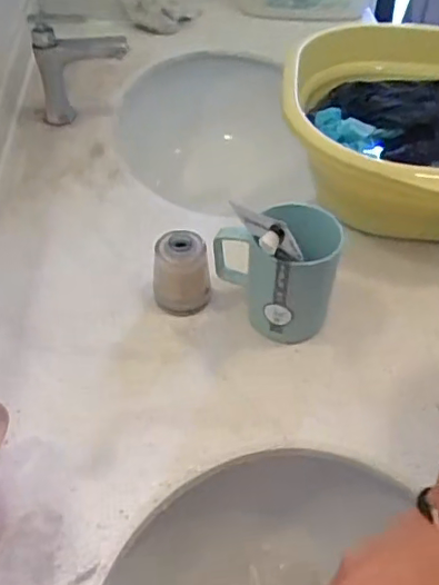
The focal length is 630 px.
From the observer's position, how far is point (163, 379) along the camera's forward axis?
21.87 inches

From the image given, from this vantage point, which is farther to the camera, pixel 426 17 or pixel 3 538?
pixel 426 17

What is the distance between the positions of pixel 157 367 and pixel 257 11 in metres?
0.78

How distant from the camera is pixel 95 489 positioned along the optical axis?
1.588ft

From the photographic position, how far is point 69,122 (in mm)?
855

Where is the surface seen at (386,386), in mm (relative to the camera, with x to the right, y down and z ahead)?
(146, 82, 547)

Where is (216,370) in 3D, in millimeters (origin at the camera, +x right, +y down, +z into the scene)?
(-3, 70, 563)

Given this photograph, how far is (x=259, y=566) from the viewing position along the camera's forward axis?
55.6 centimetres

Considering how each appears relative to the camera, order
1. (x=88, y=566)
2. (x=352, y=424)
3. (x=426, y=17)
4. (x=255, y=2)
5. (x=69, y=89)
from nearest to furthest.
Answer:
(x=88, y=566)
(x=352, y=424)
(x=69, y=89)
(x=255, y=2)
(x=426, y=17)

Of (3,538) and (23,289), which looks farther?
(23,289)

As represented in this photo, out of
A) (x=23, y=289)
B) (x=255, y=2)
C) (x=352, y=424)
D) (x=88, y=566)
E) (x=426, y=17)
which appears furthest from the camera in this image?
(x=426, y=17)

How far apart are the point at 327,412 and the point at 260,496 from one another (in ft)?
0.34

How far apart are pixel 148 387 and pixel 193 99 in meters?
0.57

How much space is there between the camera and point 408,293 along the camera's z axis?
62.7 cm

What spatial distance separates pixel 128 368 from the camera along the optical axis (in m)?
0.57

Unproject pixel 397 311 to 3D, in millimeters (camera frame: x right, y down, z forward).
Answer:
(174, 19, 609)

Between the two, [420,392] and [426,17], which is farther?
[426,17]

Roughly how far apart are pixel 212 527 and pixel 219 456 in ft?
0.30

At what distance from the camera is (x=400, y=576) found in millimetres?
360

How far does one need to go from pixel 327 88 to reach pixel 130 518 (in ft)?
1.84

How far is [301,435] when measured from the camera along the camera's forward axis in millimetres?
520

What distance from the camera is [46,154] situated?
2.587 feet

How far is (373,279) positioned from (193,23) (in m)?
0.67
